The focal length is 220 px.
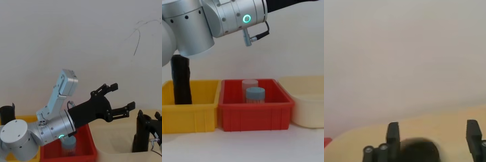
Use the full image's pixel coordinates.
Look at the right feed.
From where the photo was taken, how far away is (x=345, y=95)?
42.6 cm

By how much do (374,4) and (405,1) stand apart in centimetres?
5.1

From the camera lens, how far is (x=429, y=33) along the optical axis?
1.179ft

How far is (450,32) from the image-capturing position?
0.35m

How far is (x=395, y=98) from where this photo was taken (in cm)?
41.9

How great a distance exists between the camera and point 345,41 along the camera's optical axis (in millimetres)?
378

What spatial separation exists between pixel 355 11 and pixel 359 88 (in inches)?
5.59

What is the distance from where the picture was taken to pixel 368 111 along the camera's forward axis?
0.43m

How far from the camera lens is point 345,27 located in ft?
1.21

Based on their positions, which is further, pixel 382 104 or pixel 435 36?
pixel 382 104

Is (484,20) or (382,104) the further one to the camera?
(382,104)

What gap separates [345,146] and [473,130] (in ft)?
0.90

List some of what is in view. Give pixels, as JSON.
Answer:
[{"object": "garbage bag", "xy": [418, 153]}]

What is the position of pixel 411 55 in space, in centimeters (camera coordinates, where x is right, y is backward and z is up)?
(1.3, -37.9, 4.6)

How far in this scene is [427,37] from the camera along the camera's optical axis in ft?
1.19

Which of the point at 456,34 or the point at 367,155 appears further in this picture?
the point at 456,34

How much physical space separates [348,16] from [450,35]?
17.0 centimetres

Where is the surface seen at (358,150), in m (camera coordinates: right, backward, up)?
(-0.080, -0.380, -0.121)
